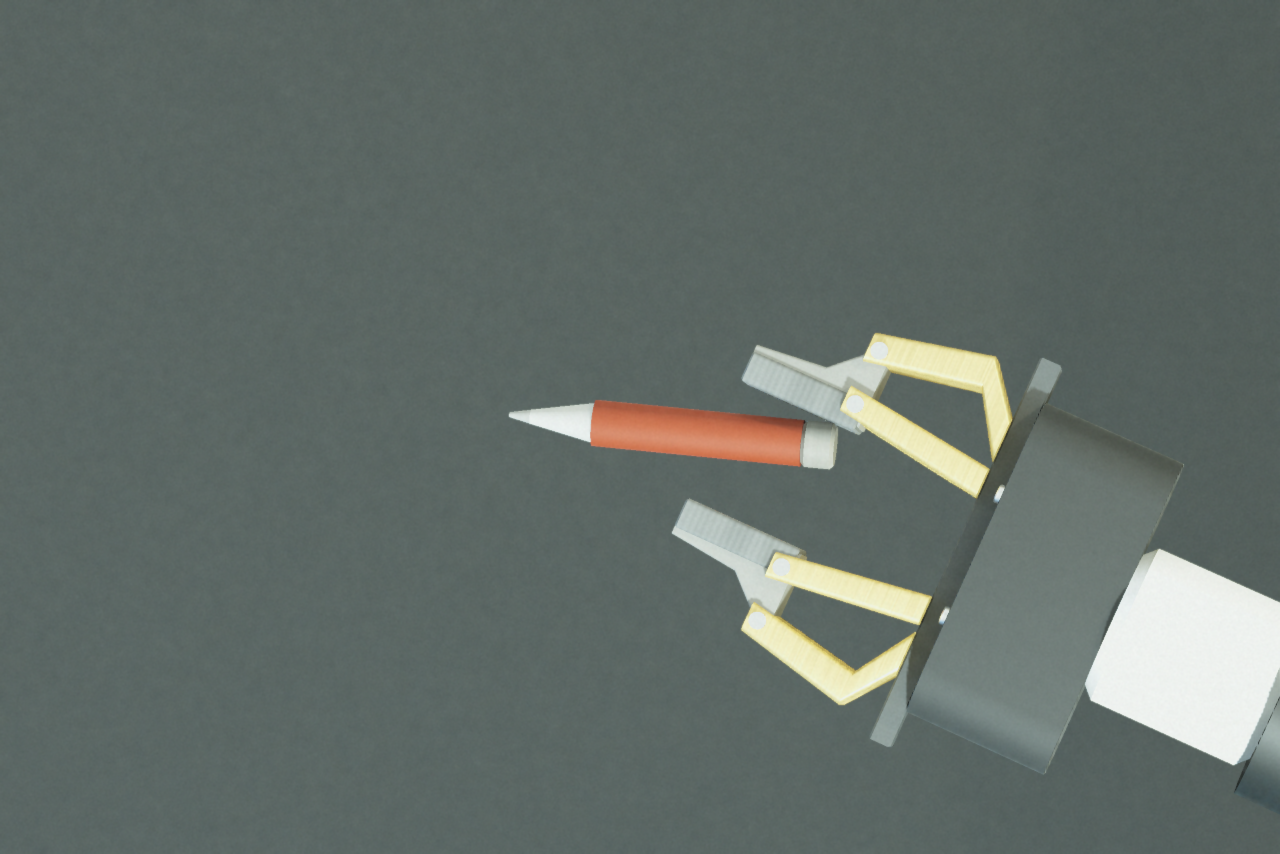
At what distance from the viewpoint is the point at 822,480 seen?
218.9 centimetres

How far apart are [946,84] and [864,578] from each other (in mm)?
1163

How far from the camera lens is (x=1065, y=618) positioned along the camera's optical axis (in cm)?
104.7

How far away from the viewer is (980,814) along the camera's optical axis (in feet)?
7.170

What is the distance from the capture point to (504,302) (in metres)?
2.191

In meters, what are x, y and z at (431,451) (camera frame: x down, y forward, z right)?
(0.013, 2.189, -0.110)

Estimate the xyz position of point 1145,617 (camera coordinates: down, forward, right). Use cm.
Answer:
(4.8, 103.9, 12.7)

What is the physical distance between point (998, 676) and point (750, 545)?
72 millimetres

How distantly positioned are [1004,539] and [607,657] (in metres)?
1.145

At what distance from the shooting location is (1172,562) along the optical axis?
1.051m

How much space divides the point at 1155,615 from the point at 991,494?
0.178 feet

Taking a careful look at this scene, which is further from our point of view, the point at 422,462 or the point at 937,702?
the point at 422,462

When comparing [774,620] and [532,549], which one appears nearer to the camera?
[774,620]

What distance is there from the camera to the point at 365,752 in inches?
86.01

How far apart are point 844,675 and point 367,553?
1.147 meters

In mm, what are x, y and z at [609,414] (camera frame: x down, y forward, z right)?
(-3, 1075, -8)

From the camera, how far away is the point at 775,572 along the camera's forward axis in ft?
3.476

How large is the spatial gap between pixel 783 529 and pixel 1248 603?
3.760 ft

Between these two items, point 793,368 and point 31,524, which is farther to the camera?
point 31,524

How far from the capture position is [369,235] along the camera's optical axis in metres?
2.191

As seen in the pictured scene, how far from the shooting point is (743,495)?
2189 millimetres
